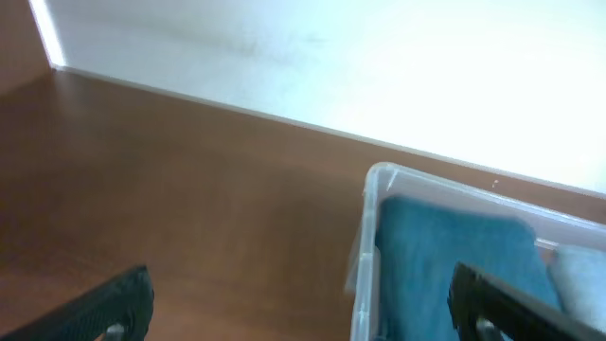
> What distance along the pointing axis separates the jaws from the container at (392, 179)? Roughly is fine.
23 cm more.
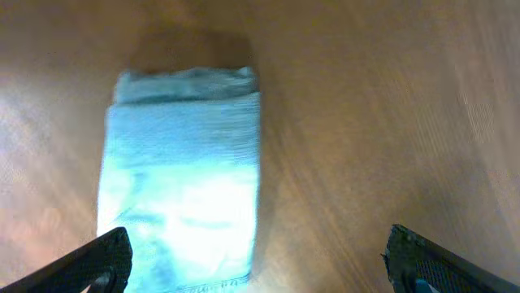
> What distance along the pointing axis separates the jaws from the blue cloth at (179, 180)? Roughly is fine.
15 cm more.
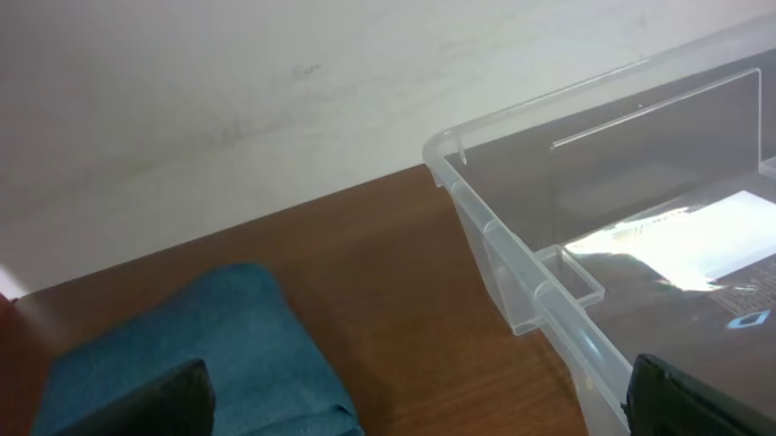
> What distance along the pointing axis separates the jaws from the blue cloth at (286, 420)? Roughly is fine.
10 cm more.
